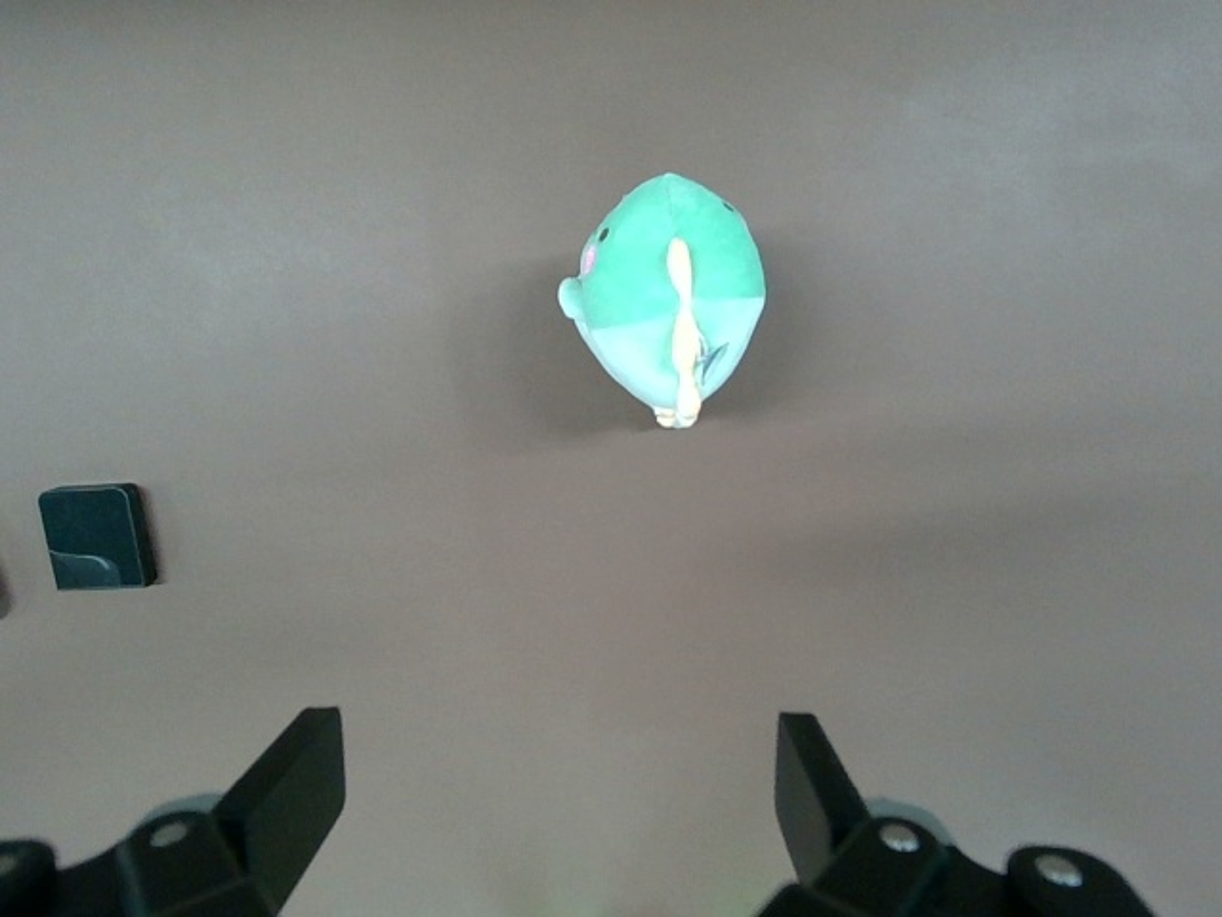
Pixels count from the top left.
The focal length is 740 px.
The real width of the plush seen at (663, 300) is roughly 11.3 cm.
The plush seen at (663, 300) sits 38.2 cm from the camera.
